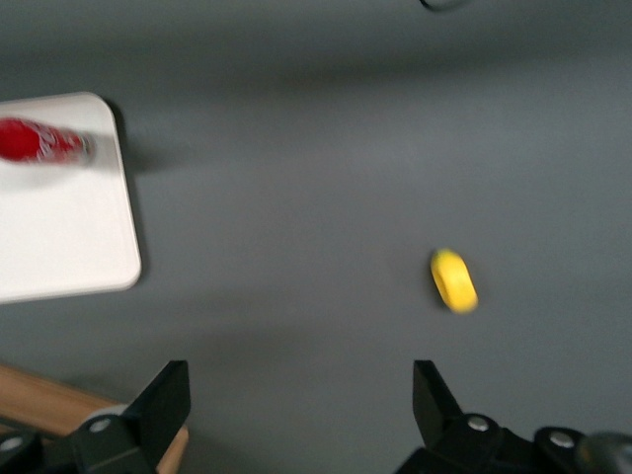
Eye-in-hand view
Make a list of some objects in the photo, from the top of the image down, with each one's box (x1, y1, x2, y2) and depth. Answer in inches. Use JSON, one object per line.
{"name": "white tray", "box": [0, 93, 141, 303], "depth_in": 21.1}
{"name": "red soda can", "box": [0, 118, 94, 164], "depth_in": 16.4}
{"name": "yellow computer mouse", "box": [431, 249, 478, 313], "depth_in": 19.8}

